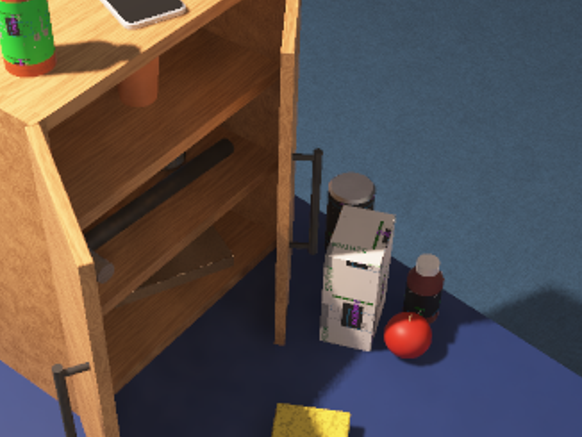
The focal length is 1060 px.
Q: What's the camera depth reading for the box located at (x=356, y=277)?
A: The box located at (x=356, y=277) sits about 134 cm away.
Q: Could you check if the bottle located at (x=20, y=6) is closer to the camera than 80 cm? Answer yes or no.
A: No.
Q: What distance is the hammer located at (x=150, y=202) from the camera at?
A: It's roughly 135 cm from the lens.
